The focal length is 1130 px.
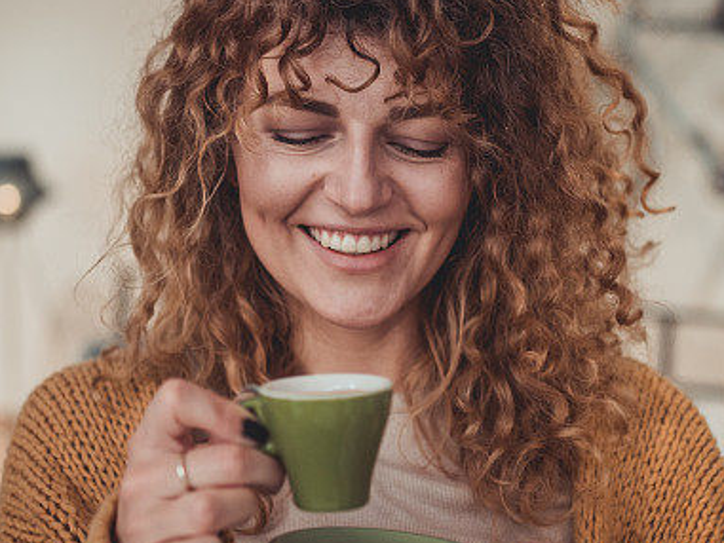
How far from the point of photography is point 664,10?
4227mm

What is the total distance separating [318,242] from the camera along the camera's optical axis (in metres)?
0.89

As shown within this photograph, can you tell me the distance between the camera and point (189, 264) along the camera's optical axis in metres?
1.01

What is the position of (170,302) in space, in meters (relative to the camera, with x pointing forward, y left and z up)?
(1.02, 0.17, -0.03)

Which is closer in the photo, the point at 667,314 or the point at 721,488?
the point at 721,488

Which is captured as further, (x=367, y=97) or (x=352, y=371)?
(x=352, y=371)

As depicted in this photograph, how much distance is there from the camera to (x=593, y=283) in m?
1.06

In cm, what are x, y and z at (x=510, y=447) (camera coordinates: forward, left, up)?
(98, -13, -15)

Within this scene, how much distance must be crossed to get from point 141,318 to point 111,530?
0.30 m

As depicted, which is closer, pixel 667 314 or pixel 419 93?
pixel 419 93

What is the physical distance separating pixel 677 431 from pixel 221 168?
46 centimetres

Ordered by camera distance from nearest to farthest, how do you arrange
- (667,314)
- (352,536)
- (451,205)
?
(352,536) < (451,205) < (667,314)

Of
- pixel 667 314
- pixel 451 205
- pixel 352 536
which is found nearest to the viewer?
pixel 352 536

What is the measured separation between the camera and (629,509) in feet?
3.14

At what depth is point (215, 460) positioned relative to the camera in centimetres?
69

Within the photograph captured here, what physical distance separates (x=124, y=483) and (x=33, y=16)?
17.2 feet

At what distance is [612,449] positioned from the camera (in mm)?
973

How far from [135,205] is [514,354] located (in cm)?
37

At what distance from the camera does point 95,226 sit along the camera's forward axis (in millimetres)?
4907

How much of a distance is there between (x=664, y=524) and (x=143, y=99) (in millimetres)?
585

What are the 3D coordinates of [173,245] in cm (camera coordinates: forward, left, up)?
(102, 17, 2)

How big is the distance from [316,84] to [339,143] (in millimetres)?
48

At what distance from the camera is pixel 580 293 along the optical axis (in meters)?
1.04
